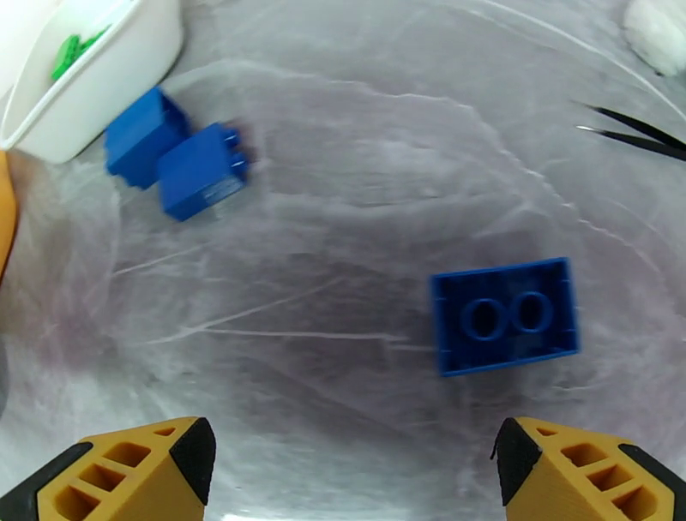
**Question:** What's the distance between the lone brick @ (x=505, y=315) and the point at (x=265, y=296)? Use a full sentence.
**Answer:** Going straight from the lone brick @ (x=505, y=315) to the point at (x=265, y=296) covers 9.1 centimetres.

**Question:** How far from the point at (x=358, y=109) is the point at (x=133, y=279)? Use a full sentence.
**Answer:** distance from the point at (x=133, y=279) to the point at (x=358, y=109) is roughly 13.8 centimetres

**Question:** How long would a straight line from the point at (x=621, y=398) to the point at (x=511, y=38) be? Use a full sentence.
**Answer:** The direct distance between the point at (x=621, y=398) and the point at (x=511, y=38) works out to 18.2 centimetres.

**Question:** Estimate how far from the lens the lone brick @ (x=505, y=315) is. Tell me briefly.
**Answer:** The camera depth at the lone brick @ (x=505, y=315) is 10.5 centimetres.

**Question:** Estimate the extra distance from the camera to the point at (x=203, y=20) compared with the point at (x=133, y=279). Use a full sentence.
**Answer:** The point at (x=203, y=20) sits deeper in the scene than the point at (x=133, y=279), by 3.9 centimetres.

